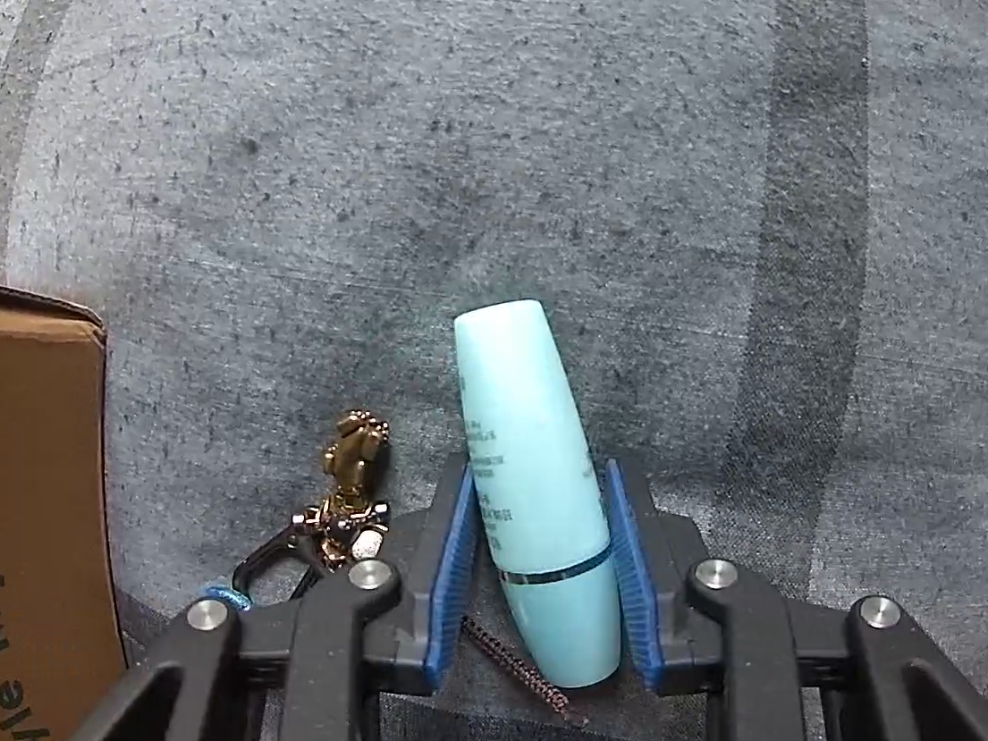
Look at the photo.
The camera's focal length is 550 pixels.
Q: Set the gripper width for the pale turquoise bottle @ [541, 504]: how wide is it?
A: Approx. 2.5 centimetres
